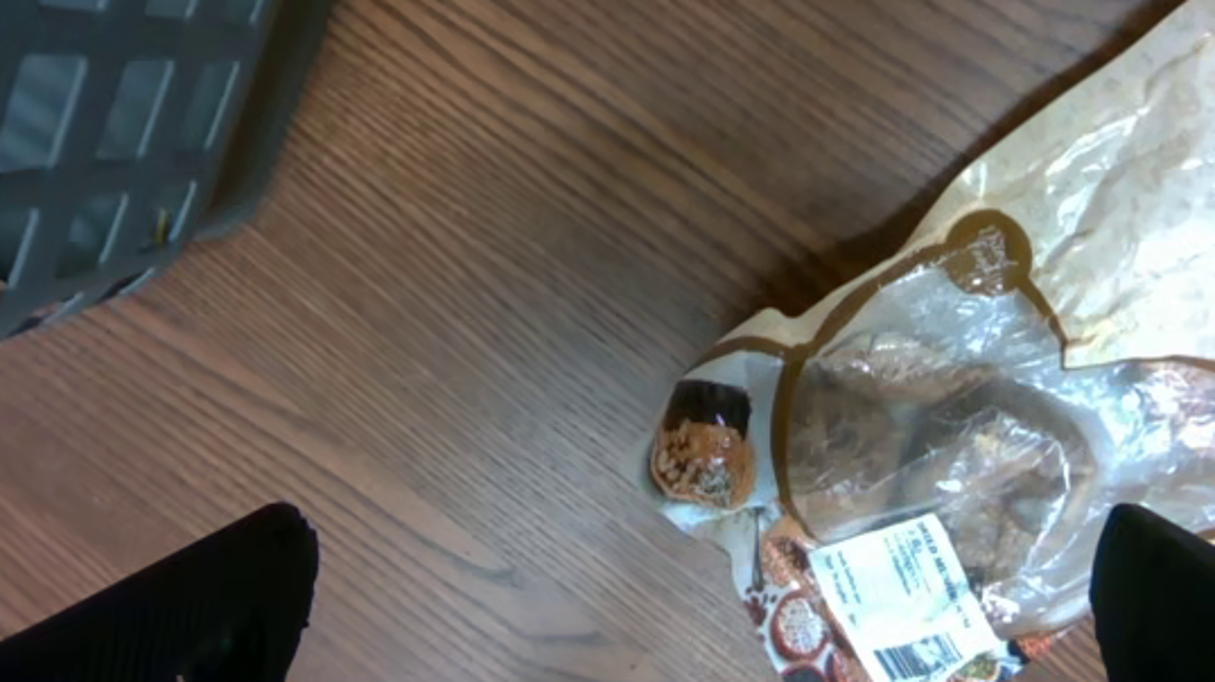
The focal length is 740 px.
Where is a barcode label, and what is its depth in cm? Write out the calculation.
Pixel: (902, 601)
Edges: (844, 634), (962, 576)
Span in the image = sqrt((962 - 844)**2 + (634 - 576)**2) = 131 px
True span ~ 3.8 cm
Depth = focal length * true span / span in the image = 740 * 3.8 / 131 = 21.5 cm
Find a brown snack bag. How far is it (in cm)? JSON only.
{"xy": [1123, 339], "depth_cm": 18.4}
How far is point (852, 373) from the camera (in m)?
0.20
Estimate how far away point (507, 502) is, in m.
0.26
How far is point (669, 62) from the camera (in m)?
0.22
